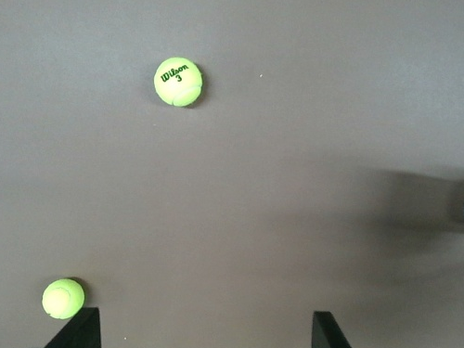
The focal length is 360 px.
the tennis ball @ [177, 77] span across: 0.07 m
